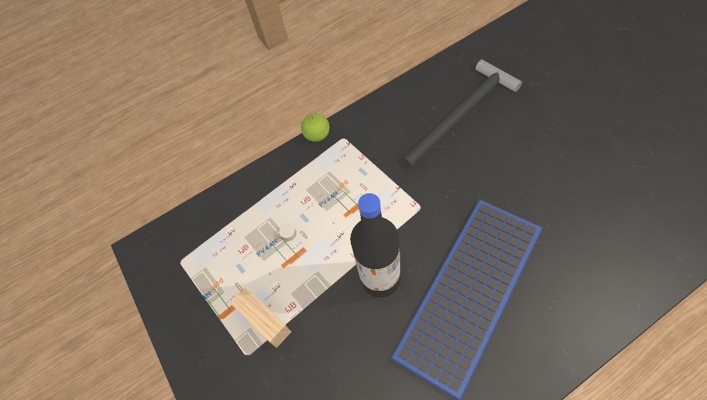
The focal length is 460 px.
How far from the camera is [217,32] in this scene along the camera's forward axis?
2513 mm

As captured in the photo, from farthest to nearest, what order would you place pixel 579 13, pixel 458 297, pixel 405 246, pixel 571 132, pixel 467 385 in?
pixel 579 13, pixel 571 132, pixel 405 246, pixel 458 297, pixel 467 385

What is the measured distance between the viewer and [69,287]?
6.095 ft

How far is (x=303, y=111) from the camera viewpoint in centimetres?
217.9

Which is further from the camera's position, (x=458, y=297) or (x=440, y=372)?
(x=458, y=297)

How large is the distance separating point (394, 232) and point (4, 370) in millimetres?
1791

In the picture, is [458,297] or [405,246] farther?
[405,246]

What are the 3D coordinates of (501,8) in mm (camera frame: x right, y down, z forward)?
(760, -983, 2376)

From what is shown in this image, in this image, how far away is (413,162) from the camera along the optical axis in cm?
98.2

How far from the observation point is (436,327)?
0.814 metres

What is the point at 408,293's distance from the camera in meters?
0.863

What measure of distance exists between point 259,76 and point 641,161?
181.6cm

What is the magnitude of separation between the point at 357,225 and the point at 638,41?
2.910ft

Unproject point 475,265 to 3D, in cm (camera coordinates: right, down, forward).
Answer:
(22.7, 12.2, 85.9)

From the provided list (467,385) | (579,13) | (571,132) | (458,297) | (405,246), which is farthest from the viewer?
(579,13)

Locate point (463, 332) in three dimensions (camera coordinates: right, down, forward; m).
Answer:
(0.190, 0.231, 0.803)

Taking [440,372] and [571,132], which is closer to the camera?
[440,372]

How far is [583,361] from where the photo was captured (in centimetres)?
77.7

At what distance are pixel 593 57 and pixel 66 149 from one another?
7.362 feet

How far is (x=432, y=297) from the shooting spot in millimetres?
838

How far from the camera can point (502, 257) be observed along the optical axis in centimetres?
86.1

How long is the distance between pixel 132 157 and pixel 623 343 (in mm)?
2060

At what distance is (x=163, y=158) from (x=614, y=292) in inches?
74.78
